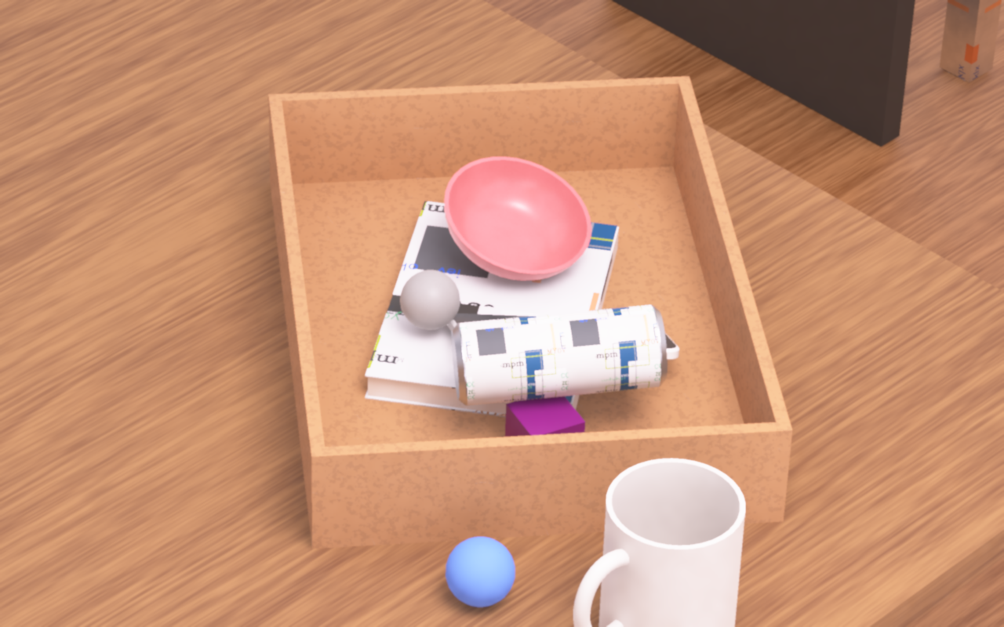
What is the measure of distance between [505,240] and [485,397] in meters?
0.20

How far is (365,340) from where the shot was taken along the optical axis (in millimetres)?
2356

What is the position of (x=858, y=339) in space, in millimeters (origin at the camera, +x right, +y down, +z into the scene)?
(242, 18, 2377)

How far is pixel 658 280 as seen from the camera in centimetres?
241.8

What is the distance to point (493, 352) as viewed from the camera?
2.22m

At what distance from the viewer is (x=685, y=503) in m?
2.13

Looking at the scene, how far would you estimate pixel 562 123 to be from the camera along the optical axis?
249.4 cm

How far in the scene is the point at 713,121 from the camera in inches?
148.44

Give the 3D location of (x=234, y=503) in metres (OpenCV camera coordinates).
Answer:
(-0.170, 0.121, 2.223)

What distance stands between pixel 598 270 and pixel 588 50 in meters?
1.50

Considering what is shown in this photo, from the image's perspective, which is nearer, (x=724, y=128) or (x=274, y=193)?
(x=274, y=193)

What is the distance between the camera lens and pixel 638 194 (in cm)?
250.0

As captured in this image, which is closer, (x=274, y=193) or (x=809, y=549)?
(x=809, y=549)

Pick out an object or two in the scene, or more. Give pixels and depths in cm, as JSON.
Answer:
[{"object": "can", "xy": [559, 355], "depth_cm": 221.8}, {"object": "ball", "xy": [480, 571], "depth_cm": 212.4}]

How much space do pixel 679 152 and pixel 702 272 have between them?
0.368 ft

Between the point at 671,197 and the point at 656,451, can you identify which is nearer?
the point at 656,451

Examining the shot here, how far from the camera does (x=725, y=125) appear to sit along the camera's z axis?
3765 mm

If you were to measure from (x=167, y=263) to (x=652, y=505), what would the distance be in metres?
0.46
